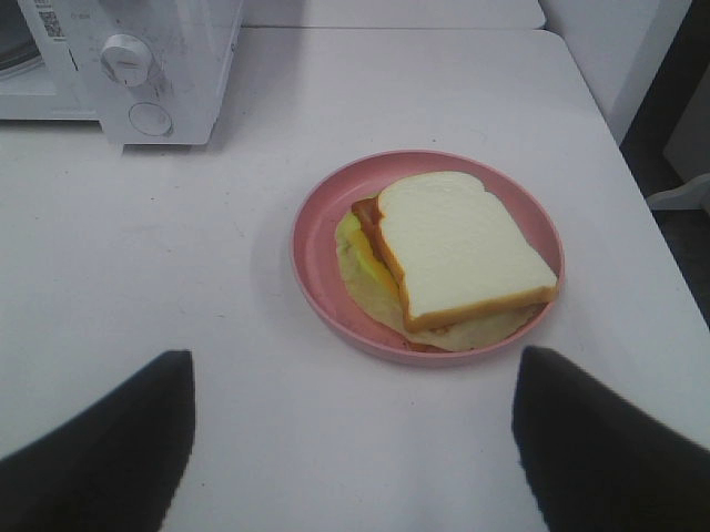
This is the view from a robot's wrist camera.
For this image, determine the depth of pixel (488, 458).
35.2 cm.
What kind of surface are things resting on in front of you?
A plain white tabletop
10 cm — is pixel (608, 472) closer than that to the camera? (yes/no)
Yes.
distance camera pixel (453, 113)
58.8 cm.
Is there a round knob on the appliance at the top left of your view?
Yes, there is
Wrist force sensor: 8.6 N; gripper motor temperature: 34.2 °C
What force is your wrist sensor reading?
8.6 N
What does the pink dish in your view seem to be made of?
Probably plastic
